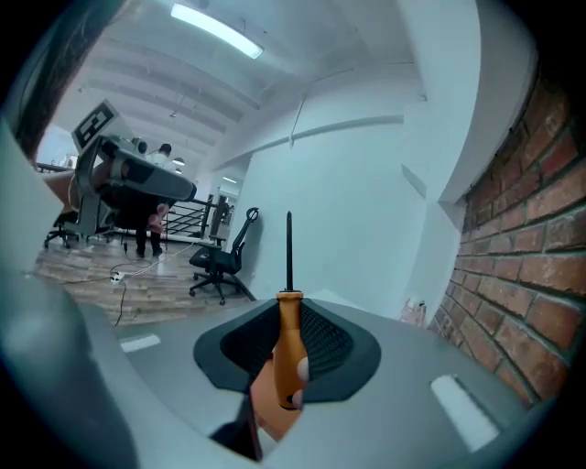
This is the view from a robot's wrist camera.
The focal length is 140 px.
Give the depth of the screwdriver at (x=289, y=340) relative to the camera. Measure in m. Just the number.
Answer:
0.10
Give the depth of the point at (x=282, y=245) relative to the camera. Measure in m. Just the number.
Answer:
1.40
Give the depth of the point at (x=278, y=172) relative to the camera. Measure in m. Just the number.
Answer:
1.64
Give the depth of the point at (x=239, y=147) relative to the camera. Measure in m. Just the number.
Answer:
2.68
Give the depth of the point at (x=336, y=172) relative to the camera. Measure in m. Just the number.
Answer:
1.10
Give the depth of the point at (x=171, y=216) relative to the camera. Measure in m. Just the number.
Answer:
2.96
Say which is more distant from the camera: the point at (x=391, y=187) or the point at (x=240, y=127).
Answer:
point at (x=240, y=127)
